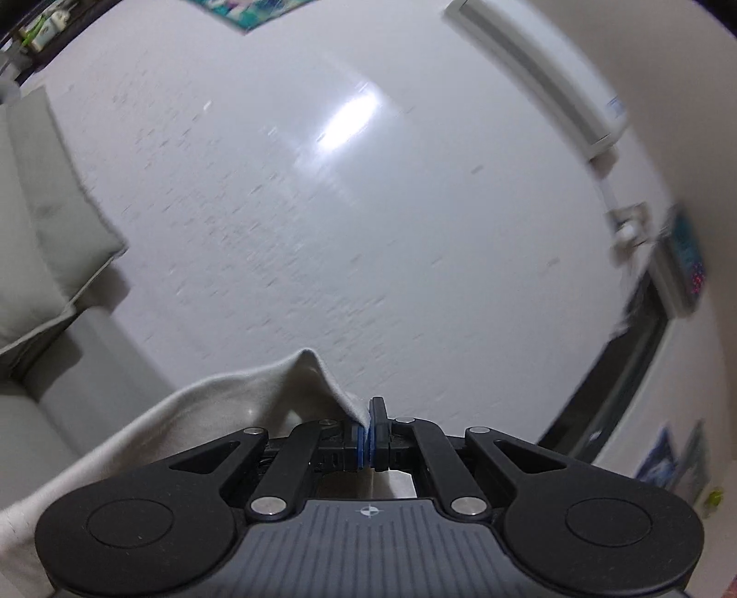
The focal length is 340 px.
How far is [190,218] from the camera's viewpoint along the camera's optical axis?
0.776 m

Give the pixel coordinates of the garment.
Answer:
(221, 410)

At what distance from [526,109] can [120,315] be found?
1.474 metres

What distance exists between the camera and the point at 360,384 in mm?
854

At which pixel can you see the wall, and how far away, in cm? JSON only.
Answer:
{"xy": [369, 207], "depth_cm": 87.0}

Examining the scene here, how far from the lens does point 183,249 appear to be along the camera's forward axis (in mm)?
772

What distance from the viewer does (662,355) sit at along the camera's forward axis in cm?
152.2

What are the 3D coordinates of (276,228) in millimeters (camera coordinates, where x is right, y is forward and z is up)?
(-242, 821, 228)

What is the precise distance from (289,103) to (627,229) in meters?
1.279

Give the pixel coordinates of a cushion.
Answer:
(42, 207)

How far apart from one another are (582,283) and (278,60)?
4.097ft

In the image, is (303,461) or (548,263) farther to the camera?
(548,263)

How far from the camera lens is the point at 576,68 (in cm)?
89.3

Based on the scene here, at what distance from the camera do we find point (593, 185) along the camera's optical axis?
105.2 centimetres

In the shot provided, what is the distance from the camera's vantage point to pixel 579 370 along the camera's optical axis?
102.4 cm

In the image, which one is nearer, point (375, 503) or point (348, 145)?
point (375, 503)

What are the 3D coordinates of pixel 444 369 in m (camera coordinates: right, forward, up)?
(0.194, 0.904, -0.135)

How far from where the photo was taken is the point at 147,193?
750 millimetres

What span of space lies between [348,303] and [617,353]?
1459 millimetres

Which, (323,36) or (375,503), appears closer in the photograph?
(375,503)
